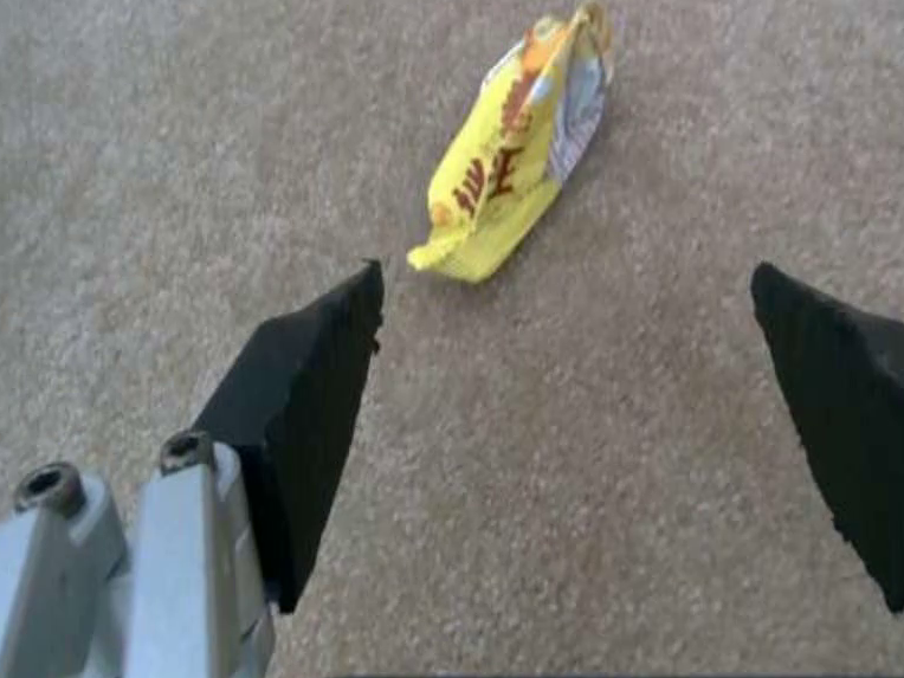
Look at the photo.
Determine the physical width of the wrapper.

Approximately 0.049 metres.

